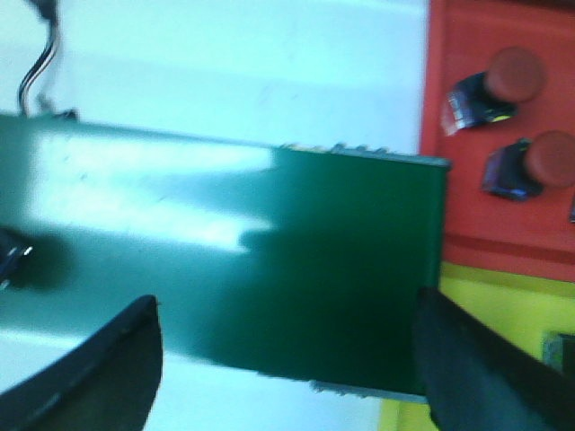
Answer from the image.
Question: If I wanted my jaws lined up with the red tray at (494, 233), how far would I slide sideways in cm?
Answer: Right 16.2 cm

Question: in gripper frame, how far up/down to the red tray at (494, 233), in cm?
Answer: Down 7.4 cm

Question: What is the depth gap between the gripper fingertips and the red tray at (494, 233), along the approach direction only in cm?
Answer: 22.7 cm

